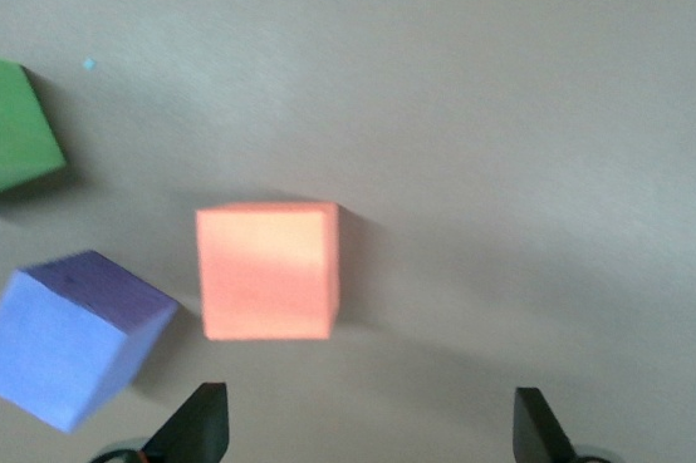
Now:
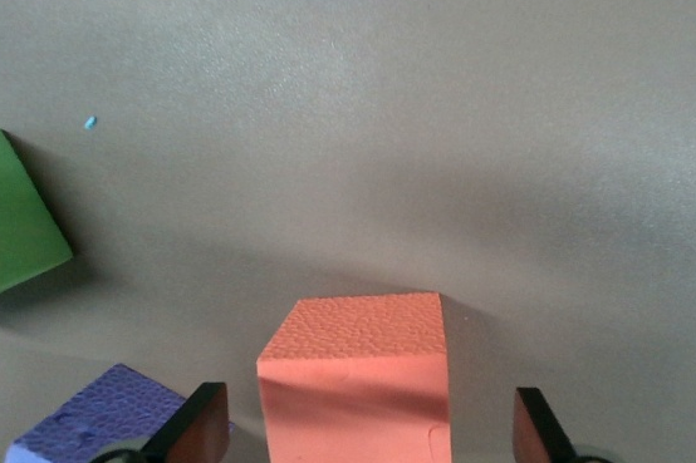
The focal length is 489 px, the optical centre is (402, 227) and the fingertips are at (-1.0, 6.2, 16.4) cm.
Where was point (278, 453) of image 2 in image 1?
[208, 283]
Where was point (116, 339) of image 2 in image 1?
[91, 230]
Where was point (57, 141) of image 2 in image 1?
[60, 75]
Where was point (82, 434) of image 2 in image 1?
[66, 279]
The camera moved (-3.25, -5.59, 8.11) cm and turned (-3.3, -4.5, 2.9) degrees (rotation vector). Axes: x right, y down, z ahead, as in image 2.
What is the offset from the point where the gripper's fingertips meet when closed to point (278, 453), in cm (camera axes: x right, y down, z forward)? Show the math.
Same point in image 1: (208, 283)
Lens distortion: small
Without the rotation = (208, 283) rotated by (3.3, 4.5, -2.9) degrees = (254, 262)
Disparity in y = 262 − 453 = -191 px
Pixels from centre = 262 − 227 = 35 px
Depth = (focal length × move down − pixels from centre × move ahead) ÷ disparity = (489 × (-5.59) − 35 × 8.11) ÷ (-191) = (-2733.51 − 283.85) ÷ (-191) = -3017.36 ÷ (-191) = 15.8 cm
Right of the camera = (x − centre x) × depth ÷ focal length = (278 − 402) × 15.8 ÷ 489 = -4.0 cm
Down from the camera = (y − centre y) × depth ÷ focal length = (453 − 227) × 15.8 ÷ 489 = 7.3 cm
Offset = (right, down, depth) − fingertips = (-4.0, 7.3, 15.8) − (-1.0, 6.2, 16.4) = (-3.0, 1.1, -0.6) cm
Is that point where the fingertips would close? maybe
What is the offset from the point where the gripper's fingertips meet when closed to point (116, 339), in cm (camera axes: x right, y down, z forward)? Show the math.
Same point in image 1: (91, 230)
Lens distortion: small
Without the rotation = (91, 230) rotated by (3.3, 4.5, -2.9) degrees = (142, 216)
Disparity in y = 216 − 339 = -123 px
Pixels from centre = 216 − 227 = -11 px
Depth = (focal length × move down − pixels from centre × move ahead) ÷ disparity = (489 × (-5.59) − (-11) × 8.11) ÷ (-123) = (-2733.51 − (-89.21)) ÷ (-123) = -2644.3 ÷ (-123) = 21.5 cm
Right of the camera = (x − centre x) × depth ÷ focal length = (116 − 402) × 21.5 ÷ 489 = -12.6 cm
Down from the camera = (y − centre y) × depth ÷ focal length = (339 − 227) × 21.5 ÷ 489 = 4.9 cm
Offset = (right, down, depth) − fingertips = (-12.6, 4.9, 21.5) − (-1.0, 6.2, 16.4) = (-11.6, -1.3, 5.1) cm
Is that point where the fingertips would close? no
